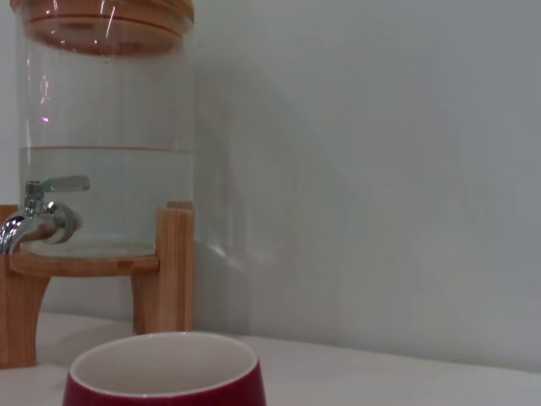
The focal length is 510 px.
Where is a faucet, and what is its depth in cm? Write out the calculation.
Position in the image: (49, 222)
Edge pixels: (40, 182), (48, 242)
Span in pixels = √((48 − 40)² + (242 − 182)²) = 61 px
Actual span ≈ 4.9 cm
Depth = focal length × actual span ÷ span in pixels = 510 × 4.9 ÷ 61 = 41.0 cm
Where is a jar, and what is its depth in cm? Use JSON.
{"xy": [106, 85], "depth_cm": 41.8}
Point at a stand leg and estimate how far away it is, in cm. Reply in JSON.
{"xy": [162, 293], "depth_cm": 41.9}
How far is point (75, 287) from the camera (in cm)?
62.9
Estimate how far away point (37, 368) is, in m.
0.450
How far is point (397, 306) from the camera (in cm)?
49.9
